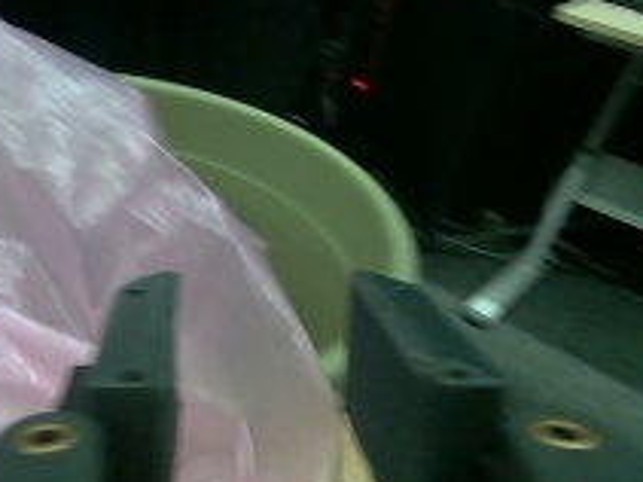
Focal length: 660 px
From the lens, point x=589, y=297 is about 198.0 cm away.
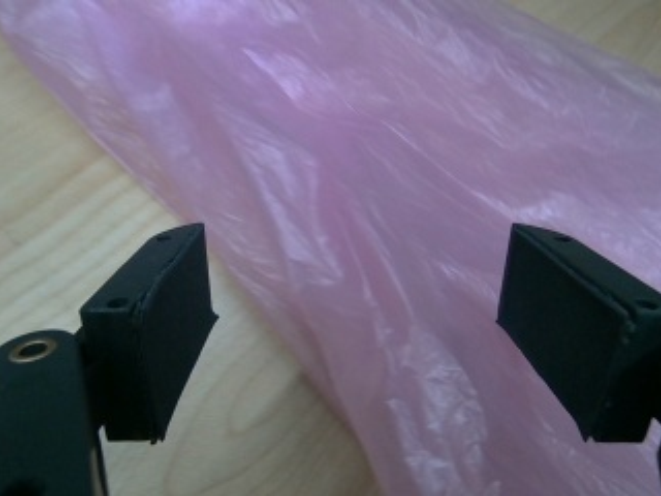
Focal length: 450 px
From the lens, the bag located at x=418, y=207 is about 16.5 cm away.
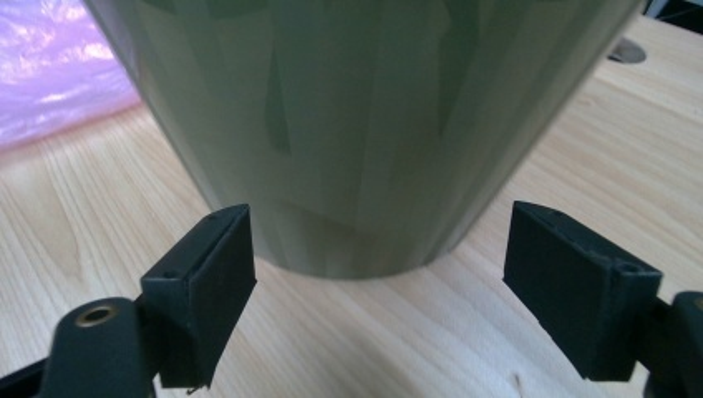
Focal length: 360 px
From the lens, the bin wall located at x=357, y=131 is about 8.9 cm away.
